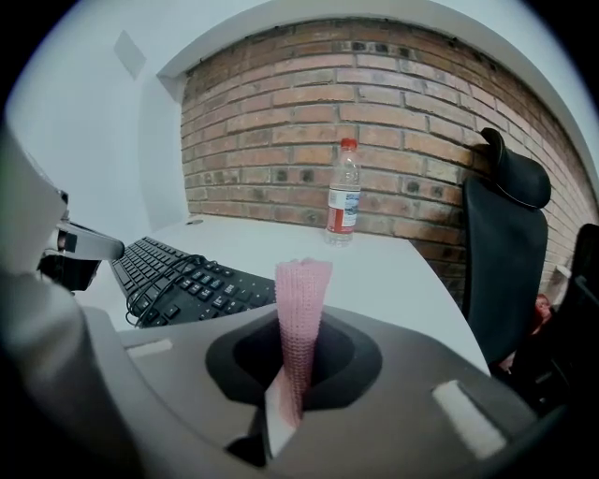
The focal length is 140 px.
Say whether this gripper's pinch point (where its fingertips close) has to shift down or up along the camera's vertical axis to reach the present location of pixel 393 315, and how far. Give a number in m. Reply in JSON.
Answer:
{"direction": "down", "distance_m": 0.048}

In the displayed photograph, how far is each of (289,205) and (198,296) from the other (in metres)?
0.347

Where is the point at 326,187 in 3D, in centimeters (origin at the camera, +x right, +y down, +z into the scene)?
(7.1, -13.3, 37.9)

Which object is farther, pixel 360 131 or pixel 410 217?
pixel 410 217

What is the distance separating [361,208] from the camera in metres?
0.371

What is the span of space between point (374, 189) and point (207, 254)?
17.17 inches

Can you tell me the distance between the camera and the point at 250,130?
0.372m

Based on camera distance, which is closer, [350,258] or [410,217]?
[350,258]

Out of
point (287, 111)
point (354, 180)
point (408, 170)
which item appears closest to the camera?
point (354, 180)

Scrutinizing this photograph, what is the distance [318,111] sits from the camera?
0.306 metres

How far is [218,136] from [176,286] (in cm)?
51.5

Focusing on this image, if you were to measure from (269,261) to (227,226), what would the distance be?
0.251 meters

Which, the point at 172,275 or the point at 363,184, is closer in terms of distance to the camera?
the point at 172,275

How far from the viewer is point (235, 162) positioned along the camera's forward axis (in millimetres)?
425

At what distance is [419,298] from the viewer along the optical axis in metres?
0.163

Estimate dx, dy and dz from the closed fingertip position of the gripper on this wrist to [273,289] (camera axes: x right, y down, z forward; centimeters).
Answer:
(-2.3, 0.9, 4.7)

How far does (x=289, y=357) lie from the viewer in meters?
0.082

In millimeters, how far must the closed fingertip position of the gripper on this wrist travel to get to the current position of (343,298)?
101

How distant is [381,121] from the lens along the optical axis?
0.895ft

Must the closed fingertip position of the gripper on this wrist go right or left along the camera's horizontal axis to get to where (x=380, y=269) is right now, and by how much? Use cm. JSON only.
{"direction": "right", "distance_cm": 15.2}

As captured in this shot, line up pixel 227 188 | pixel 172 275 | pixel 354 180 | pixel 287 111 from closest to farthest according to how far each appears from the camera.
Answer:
pixel 172 275 < pixel 354 180 < pixel 287 111 < pixel 227 188

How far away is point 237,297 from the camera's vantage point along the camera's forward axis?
138mm

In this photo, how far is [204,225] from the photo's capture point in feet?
1.399

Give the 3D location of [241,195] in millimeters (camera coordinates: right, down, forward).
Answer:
(-208, -141, 464)

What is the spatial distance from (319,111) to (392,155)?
22.5 centimetres

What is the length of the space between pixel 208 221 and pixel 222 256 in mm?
294

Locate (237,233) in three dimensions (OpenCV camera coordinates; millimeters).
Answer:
(-177, -5, 375)
